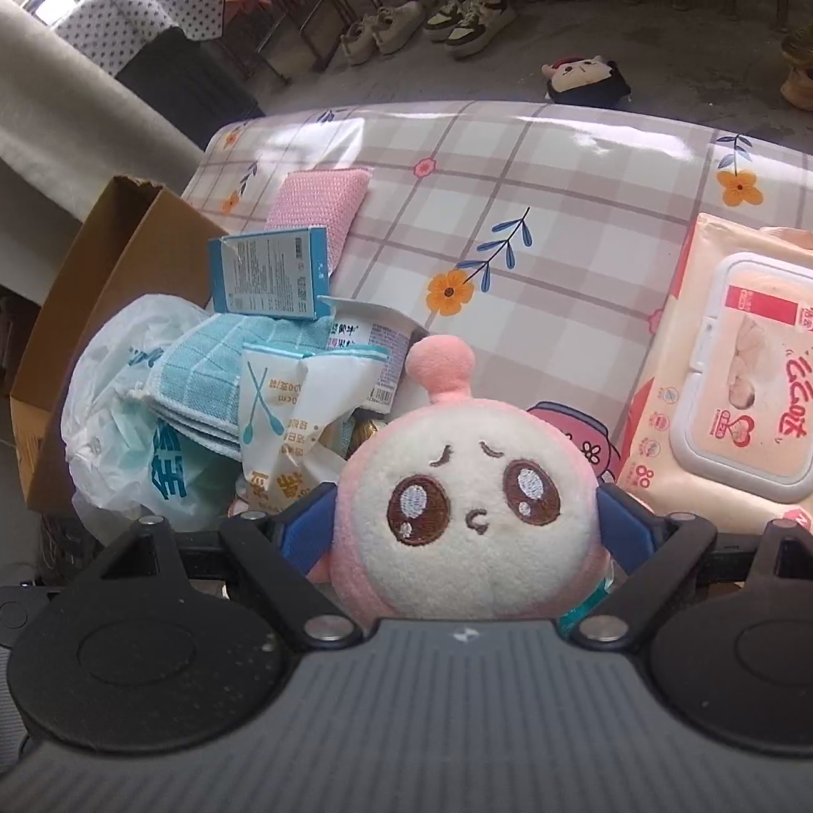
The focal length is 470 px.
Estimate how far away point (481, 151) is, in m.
0.357
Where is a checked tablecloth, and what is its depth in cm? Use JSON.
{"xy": [553, 207], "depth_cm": 31.8}
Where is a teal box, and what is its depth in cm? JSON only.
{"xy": [269, 276], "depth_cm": 35.1}
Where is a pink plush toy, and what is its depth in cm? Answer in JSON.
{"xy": [472, 501], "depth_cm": 11.5}
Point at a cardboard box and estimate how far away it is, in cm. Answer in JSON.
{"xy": [103, 301], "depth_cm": 34.8}
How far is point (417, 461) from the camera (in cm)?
11.9
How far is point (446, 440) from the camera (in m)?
0.122
